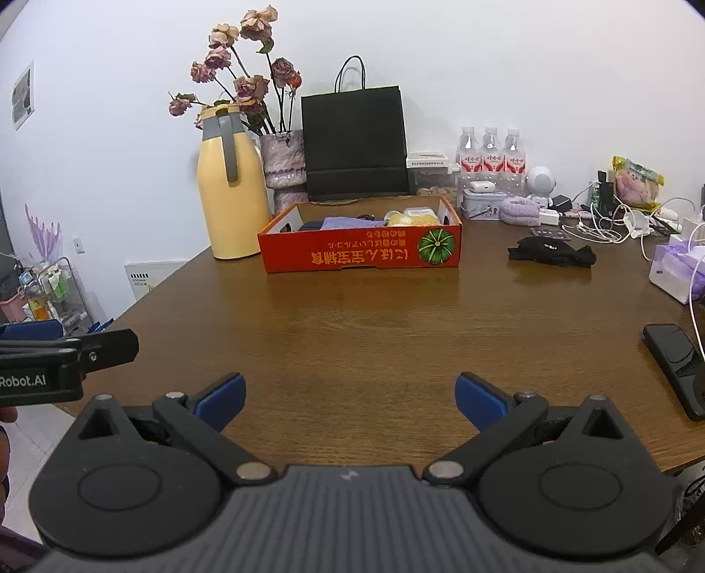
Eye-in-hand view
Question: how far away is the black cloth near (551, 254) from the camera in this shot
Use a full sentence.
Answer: The black cloth near (551, 254) sits 47.7 centimeters from the camera.

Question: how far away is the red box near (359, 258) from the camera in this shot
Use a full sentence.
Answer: The red box near (359, 258) sits 51.8 centimeters from the camera.

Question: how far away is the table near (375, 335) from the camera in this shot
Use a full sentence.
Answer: The table near (375, 335) sits 37.3 centimeters from the camera.

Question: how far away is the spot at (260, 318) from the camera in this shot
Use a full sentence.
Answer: The spot at (260, 318) sits 42.9 centimeters from the camera.

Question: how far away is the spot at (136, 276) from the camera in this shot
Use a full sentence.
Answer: The spot at (136, 276) sits 124.6 centimeters from the camera.

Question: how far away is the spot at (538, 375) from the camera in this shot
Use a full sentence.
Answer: The spot at (538, 375) sits 28.3 centimeters from the camera.

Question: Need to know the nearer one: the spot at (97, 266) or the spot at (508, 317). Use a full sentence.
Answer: Comparing how far the spot at (97, 266) and the spot at (508, 317) are from the camera, the nearer is the spot at (508, 317).

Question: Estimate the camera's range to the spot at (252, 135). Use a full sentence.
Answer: The distance from the camera to the spot at (252, 135) is 77.9 centimeters.

